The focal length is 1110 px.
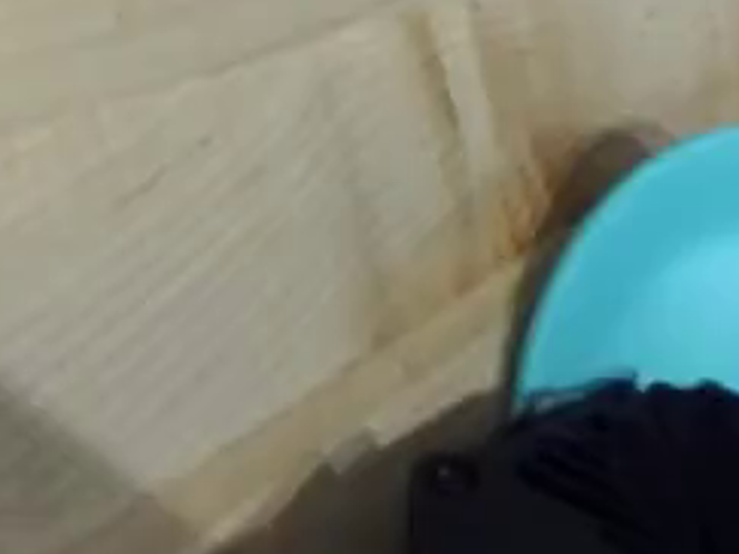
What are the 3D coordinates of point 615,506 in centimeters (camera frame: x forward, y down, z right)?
(15.8, 3.3, 3.5)

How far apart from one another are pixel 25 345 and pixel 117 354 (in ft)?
0.04

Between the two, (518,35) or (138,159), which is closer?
(138,159)

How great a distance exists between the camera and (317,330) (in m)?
0.16

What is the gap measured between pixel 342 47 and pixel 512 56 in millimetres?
44

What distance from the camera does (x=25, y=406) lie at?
0.393ft

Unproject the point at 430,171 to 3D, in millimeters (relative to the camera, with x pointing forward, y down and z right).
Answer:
(175, -16, 10)

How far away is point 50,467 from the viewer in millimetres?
122

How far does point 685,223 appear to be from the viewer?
19.8 centimetres

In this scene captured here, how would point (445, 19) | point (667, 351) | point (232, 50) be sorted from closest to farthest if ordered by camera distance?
point (232, 50), point (445, 19), point (667, 351)

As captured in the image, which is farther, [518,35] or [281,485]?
[518,35]

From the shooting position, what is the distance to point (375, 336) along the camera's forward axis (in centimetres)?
16.5

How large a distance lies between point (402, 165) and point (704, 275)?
6.6 centimetres

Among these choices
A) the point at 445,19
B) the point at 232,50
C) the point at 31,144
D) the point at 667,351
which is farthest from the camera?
the point at 667,351

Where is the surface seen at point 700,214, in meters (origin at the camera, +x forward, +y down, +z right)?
(0.198, -0.011, 0.059)

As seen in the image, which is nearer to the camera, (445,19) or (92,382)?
(92,382)

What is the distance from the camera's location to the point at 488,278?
0.616 ft

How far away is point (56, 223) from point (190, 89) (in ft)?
0.08

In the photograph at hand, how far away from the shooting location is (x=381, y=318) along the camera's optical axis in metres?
0.17

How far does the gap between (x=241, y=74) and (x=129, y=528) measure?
0.06 metres

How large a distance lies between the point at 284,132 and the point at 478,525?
0.195 feet

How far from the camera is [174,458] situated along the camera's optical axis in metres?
0.14

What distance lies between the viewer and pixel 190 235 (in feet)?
0.45
